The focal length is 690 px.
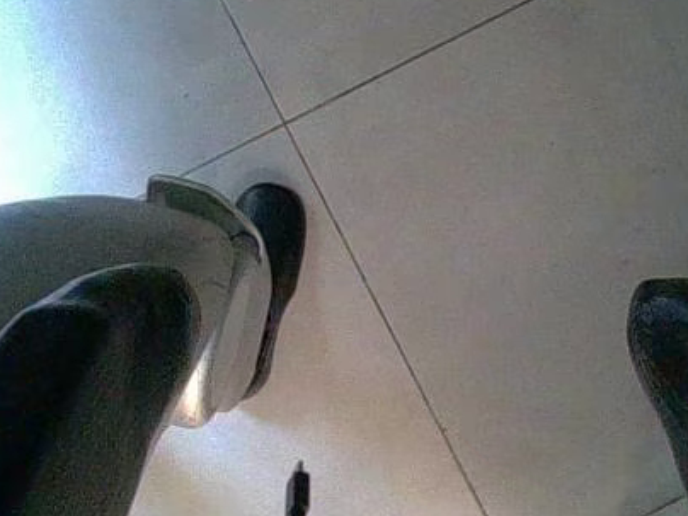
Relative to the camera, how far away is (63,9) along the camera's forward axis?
0.607 m

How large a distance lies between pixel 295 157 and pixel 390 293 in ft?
0.499

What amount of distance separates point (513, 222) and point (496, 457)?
9.06 inches

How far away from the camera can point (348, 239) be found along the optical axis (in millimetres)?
634

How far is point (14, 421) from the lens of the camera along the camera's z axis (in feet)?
0.213

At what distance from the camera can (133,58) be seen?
61.1cm

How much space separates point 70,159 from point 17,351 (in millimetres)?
597

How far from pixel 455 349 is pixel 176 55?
36.8cm

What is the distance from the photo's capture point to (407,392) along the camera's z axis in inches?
25.81

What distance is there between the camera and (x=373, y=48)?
0.608 m

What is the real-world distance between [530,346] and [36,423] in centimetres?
61.9

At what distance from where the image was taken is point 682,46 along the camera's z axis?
60.3 cm

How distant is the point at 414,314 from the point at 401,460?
14.3cm

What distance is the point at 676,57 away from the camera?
1.981 ft

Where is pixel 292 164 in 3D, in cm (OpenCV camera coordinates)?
(-4.6, -8.4, 62.3)

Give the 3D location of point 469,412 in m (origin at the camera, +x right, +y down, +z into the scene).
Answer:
(0.120, 0.148, 0.660)

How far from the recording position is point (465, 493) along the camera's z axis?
674 millimetres

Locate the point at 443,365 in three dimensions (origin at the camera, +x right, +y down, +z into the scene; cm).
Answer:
(9.5, 10.1, 65.1)
